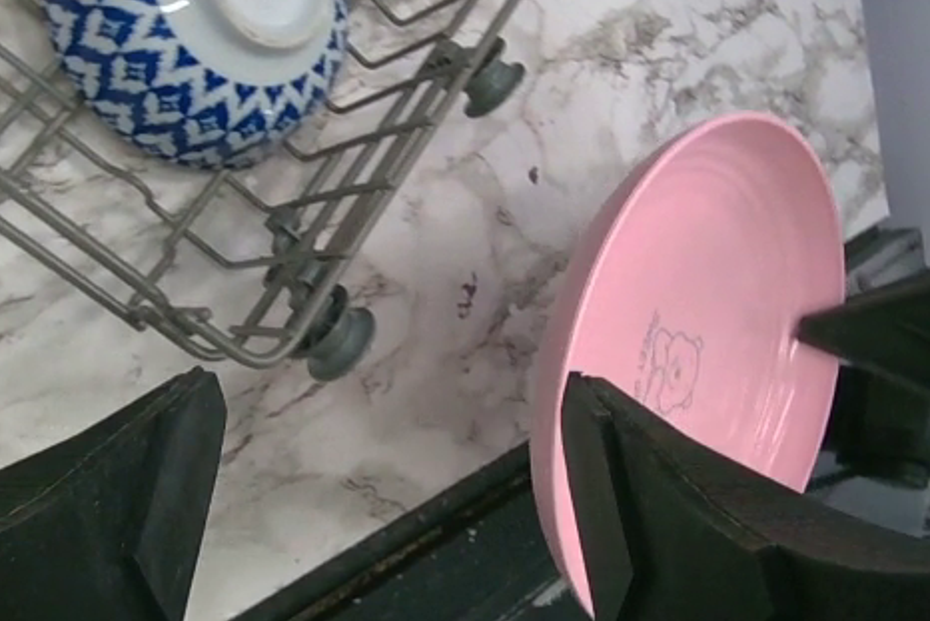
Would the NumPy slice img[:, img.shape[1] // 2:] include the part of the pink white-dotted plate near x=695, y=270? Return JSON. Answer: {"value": "yes"}
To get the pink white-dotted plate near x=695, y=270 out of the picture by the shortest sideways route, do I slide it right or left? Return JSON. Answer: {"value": "right"}
